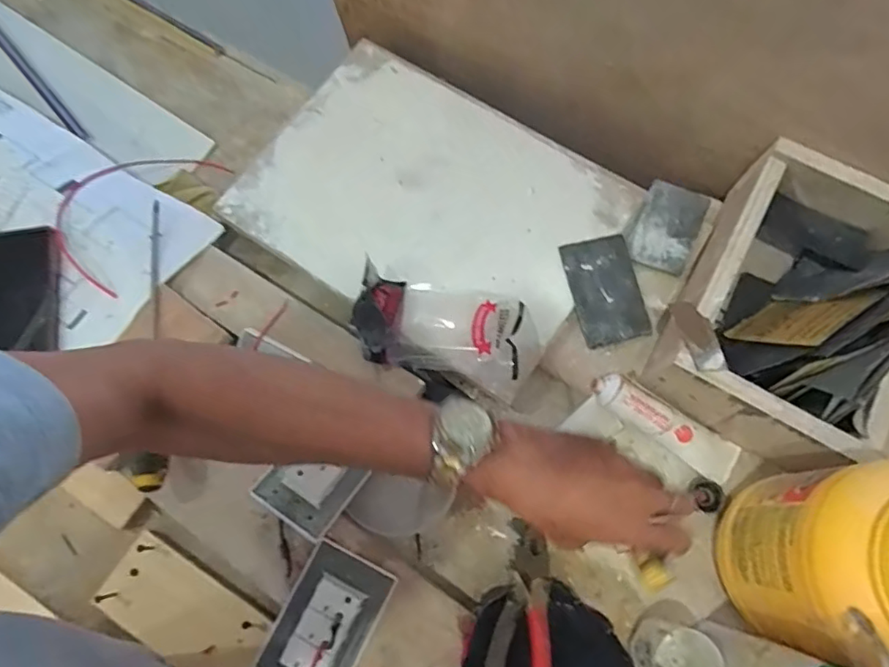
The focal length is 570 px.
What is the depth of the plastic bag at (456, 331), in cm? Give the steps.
Edges: (352, 306), (539, 358)
True size ≈ 19.5 cm
Size in pixels = √((539 − 352)² + (358 − 306)²) = 194 px
Depth = focal length × true size ÷ size in pixels = 570 × 19.5 ÷ 194 = 57.3 cm
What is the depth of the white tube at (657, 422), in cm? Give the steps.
Edges: (594, 383), (733, 469)
True size ≈ 16.6 cm
Size in pixels = √((733 − 594)² + (469 − 383)²) = 163 px
Depth = focal length × true size ÷ size in pixels = 570 × 16.6 ÷ 163 = 58.0 cm
